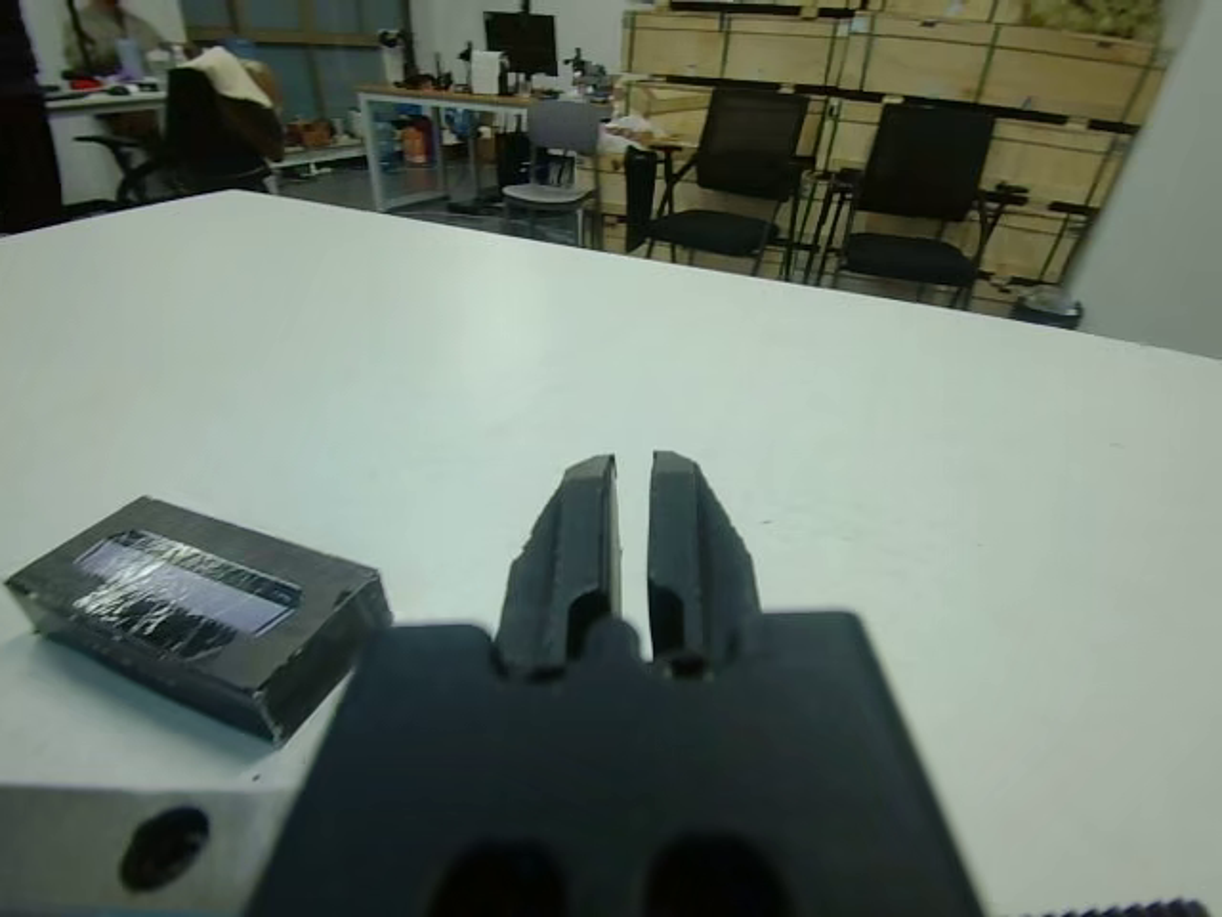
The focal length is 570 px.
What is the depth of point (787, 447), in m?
0.334
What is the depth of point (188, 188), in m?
1.935
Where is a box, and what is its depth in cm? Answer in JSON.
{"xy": [193, 640], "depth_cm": 17.5}
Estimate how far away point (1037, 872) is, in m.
0.158
